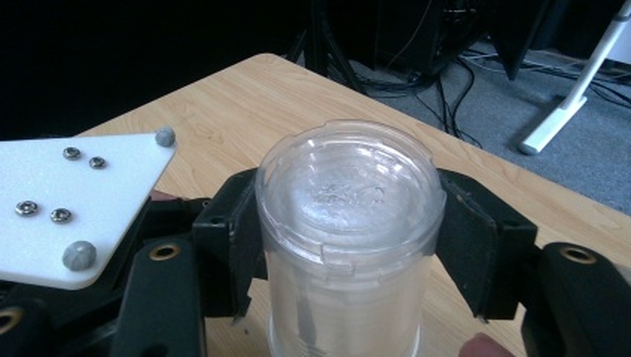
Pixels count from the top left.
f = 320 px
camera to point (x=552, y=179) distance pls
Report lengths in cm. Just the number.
113

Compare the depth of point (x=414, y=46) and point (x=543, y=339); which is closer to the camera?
point (x=543, y=339)

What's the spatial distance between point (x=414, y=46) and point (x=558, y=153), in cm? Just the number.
73

